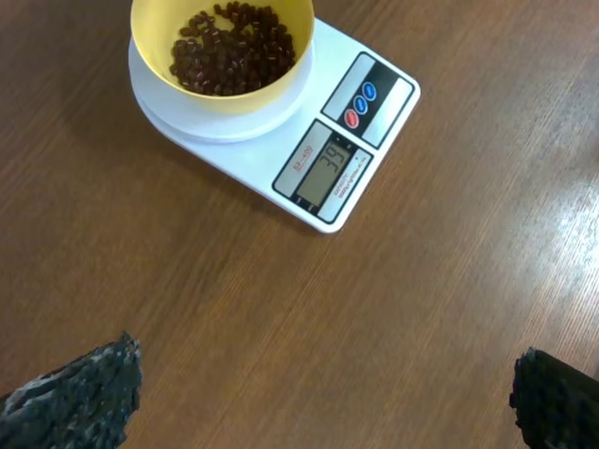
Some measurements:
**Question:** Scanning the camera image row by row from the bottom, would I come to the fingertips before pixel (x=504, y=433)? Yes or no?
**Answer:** No

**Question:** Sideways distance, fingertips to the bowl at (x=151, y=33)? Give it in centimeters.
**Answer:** 12.5 cm to the left

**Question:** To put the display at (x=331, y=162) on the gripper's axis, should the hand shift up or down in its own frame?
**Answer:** Down

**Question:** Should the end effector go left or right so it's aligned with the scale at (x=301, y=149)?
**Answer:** Left

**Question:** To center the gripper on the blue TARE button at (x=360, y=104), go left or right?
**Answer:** Right

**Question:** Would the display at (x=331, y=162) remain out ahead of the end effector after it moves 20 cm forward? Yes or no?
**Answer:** Yes

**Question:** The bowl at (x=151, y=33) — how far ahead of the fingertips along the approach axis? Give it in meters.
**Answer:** 0.234 m

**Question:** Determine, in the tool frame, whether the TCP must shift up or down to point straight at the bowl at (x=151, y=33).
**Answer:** Up

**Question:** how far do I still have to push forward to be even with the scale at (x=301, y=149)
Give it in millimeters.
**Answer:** 241 mm

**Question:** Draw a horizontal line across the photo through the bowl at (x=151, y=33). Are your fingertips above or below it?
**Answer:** Below

